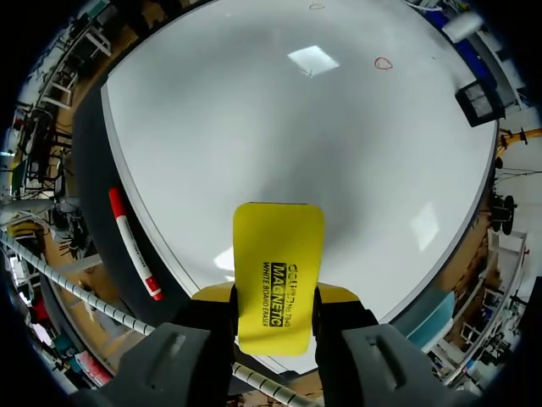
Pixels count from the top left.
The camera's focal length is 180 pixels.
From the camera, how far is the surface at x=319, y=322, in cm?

Roughly 6.5 cm.

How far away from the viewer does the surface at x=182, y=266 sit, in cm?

Somewhere near 15.5 cm.

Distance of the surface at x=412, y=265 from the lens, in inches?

Roughly 6.2 in from the viewpoint.

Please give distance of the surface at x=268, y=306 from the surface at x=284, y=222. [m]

Approximately 0.046 m.

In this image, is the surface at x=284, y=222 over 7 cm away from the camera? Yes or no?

Yes

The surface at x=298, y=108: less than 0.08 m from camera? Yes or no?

No

